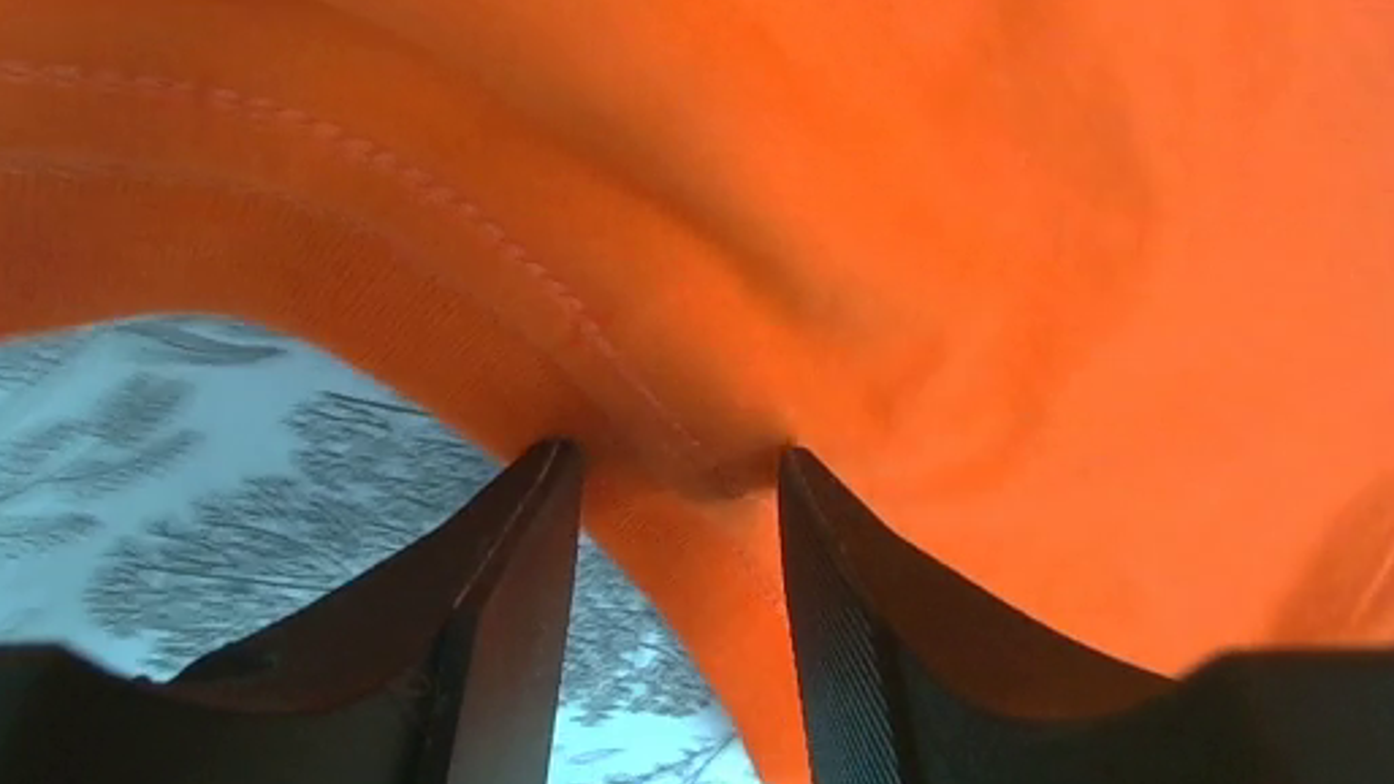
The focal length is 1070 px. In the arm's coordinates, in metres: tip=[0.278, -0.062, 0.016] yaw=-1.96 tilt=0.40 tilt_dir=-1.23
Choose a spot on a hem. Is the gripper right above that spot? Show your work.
Hem: pixel (668, 462)
Where the gripper would land: (665, 457)
Offset right in the image: about 0.001 m
Offset up in the image: about -0.002 m
Image right, in the arm's axes = (cos(yaw), sin(yaw)) = (cos(-1.96), sin(-1.96)) = (-0.379, -0.925)
Image up, in the arm's axes = (-sin(yaw), cos(yaw)) = (0.925, -0.379)
Move = offset right * image right + offset up * image up = 0.001 * (-0.379, -0.925) + (-0.002) * (0.925, -0.379) = (-0.002, 0.000) m
New position = tip + move = (0.278, -0.062) + (-0.002, 0.000) = (0.276, -0.062) m
Length of the move = sqrt((-0.002)^2 + 0.000^2) = 0.002 m
Lined up (within 0.02 m)? 0.002 < 0.02, so yes
